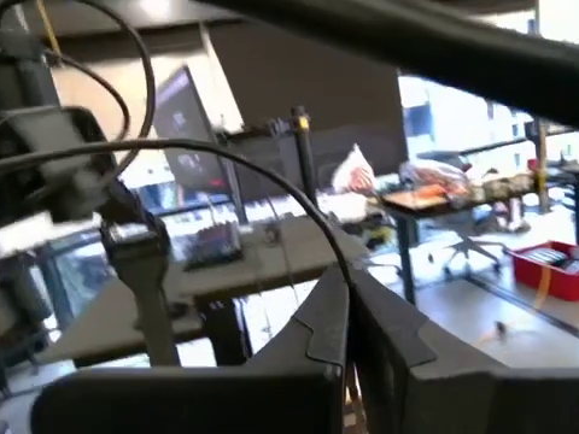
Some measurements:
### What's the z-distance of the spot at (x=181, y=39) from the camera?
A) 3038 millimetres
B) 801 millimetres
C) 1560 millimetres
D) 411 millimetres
A

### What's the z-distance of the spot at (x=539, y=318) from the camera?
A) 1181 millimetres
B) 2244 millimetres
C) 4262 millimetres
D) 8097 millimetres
B

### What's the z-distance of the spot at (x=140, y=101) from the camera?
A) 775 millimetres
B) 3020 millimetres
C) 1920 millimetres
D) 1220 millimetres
B

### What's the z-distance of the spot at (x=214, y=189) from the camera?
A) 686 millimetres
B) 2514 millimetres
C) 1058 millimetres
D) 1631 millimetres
C

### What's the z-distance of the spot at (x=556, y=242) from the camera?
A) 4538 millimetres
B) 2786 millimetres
B

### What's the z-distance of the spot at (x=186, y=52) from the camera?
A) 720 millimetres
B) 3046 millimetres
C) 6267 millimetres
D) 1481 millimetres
B

